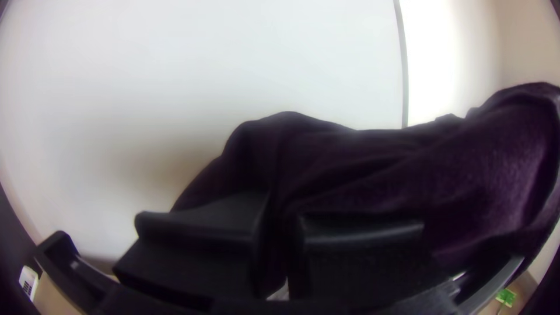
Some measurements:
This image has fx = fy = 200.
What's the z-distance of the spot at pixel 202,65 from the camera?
Somewhere near 13.1 in.

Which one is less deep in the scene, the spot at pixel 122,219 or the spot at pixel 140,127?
The closer one is the spot at pixel 140,127.

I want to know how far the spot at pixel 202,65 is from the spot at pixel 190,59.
I'd say 1.0 in.

